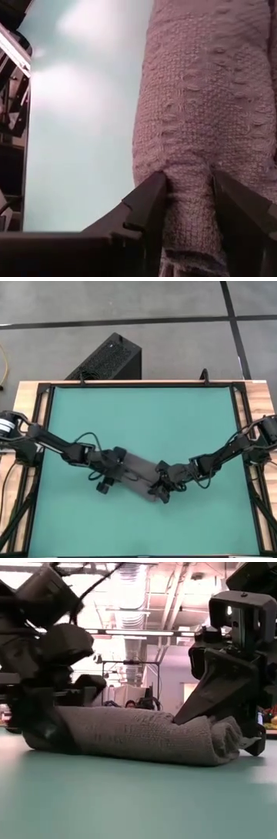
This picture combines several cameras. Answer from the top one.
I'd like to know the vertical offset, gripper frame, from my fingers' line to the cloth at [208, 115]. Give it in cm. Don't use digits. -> three centimetres up
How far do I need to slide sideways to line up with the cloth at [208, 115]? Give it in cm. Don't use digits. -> one centimetre to the right
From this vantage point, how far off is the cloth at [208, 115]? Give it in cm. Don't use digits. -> eleven centimetres
